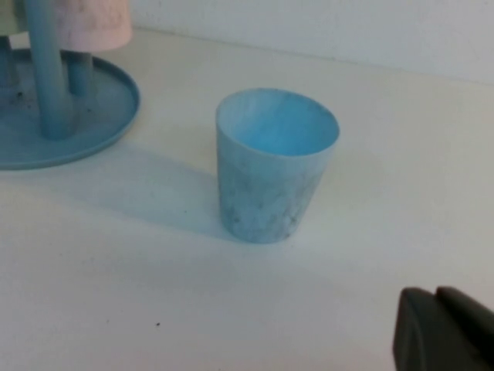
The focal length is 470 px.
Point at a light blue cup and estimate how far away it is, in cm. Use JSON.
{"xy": [274, 164], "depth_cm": 27.4}
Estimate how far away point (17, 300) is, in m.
0.274
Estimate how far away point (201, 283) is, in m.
0.301
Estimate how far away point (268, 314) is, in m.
0.291
